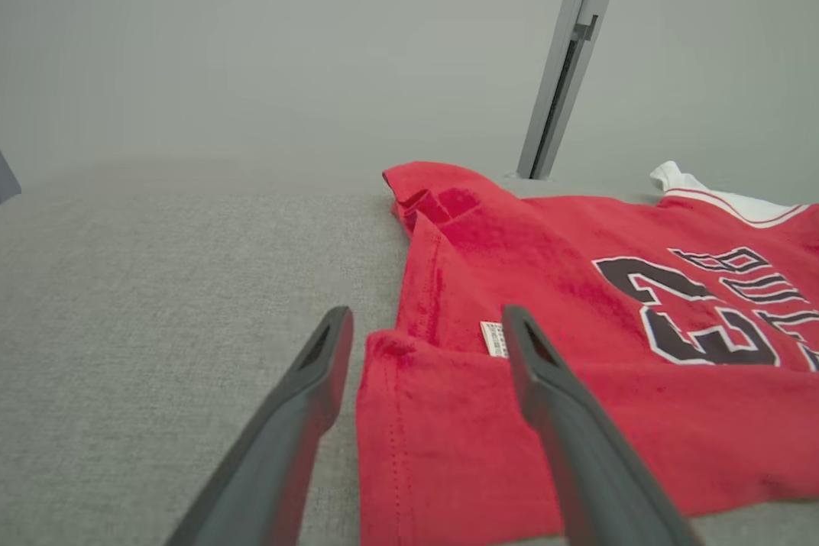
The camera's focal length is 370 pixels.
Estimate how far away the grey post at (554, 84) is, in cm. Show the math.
Actual span ≈ 6.6 cm
Edge pixels: (541, 80), (577, 92)
Apparent span = √((577 - 541)² + (92 - 80)²) = 38 px
Depth = focal length · actual span / apparent span = 370 · 6.6 / 38 = 64.3 cm
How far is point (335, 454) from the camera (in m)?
0.144
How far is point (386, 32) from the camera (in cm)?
56.9
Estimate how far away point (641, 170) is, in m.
0.729
